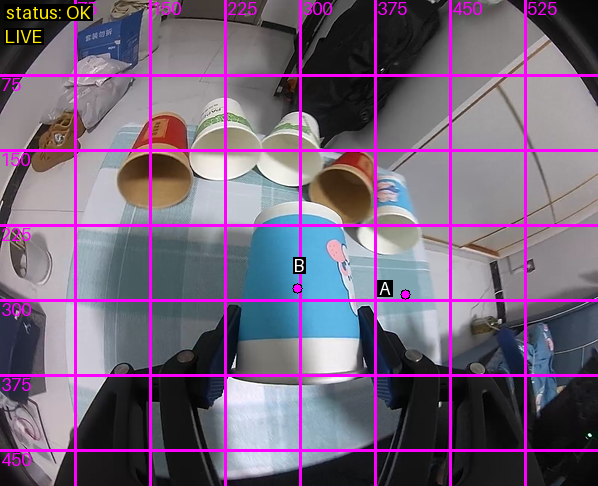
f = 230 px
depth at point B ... 89 mm
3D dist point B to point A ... 236 mm
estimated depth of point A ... 275 mm
